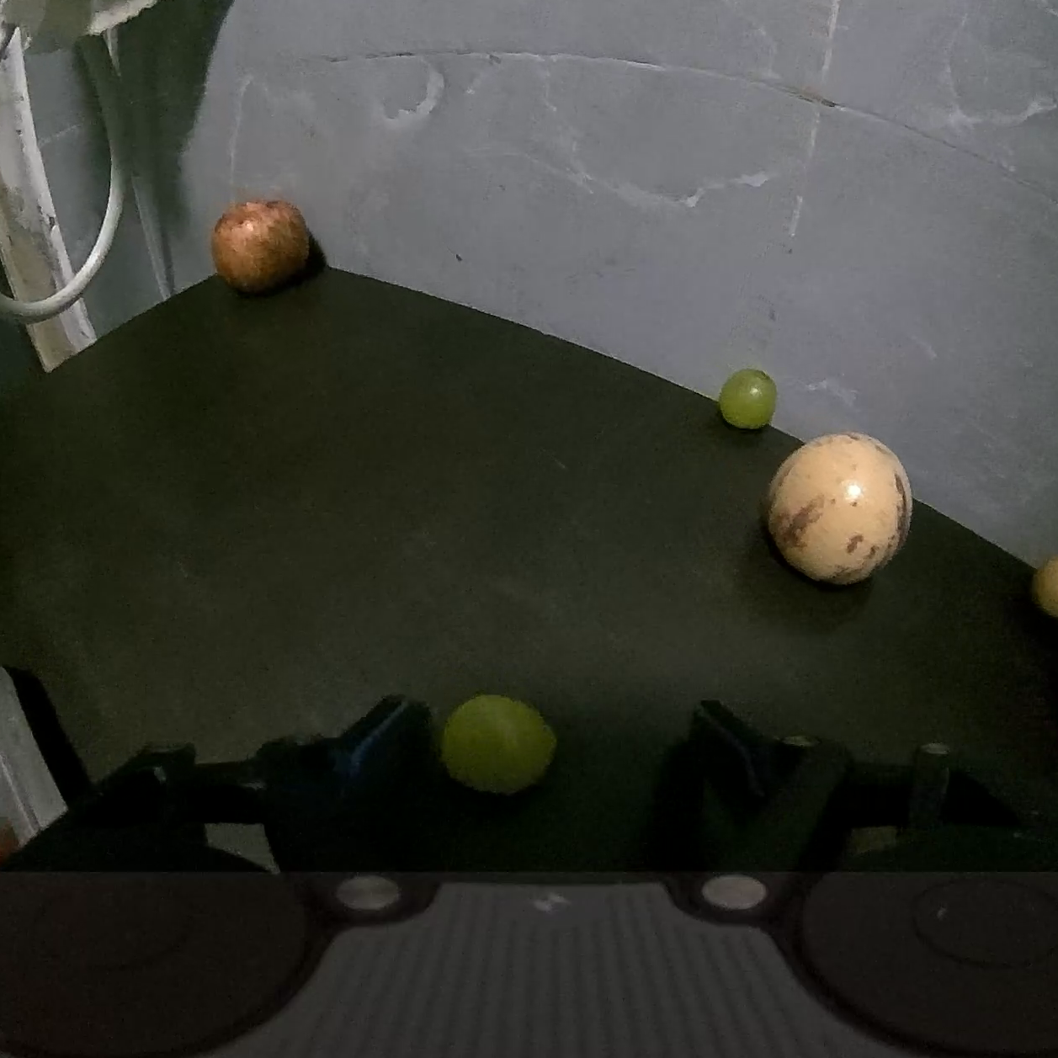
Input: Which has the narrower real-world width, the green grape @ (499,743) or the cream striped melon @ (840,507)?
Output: the green grape
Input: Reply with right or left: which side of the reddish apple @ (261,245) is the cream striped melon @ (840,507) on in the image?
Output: right
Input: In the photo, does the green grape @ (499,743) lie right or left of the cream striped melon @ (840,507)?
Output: left
